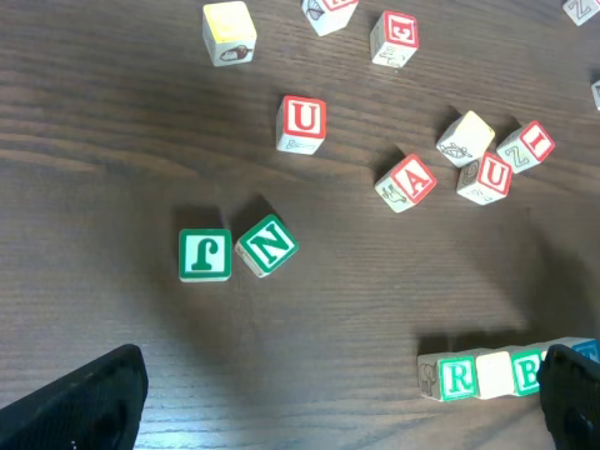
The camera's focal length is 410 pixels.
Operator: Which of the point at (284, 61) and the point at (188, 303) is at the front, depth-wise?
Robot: the point at (188, 303)
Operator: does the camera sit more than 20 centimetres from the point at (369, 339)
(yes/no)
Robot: yes
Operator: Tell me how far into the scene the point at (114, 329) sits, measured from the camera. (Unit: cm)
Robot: 26.2 centimetres
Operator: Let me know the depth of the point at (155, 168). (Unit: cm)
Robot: 28.8 centimetres
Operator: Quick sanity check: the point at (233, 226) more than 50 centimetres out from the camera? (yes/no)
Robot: no
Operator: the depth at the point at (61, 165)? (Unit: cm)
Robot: 27.5 centimetres
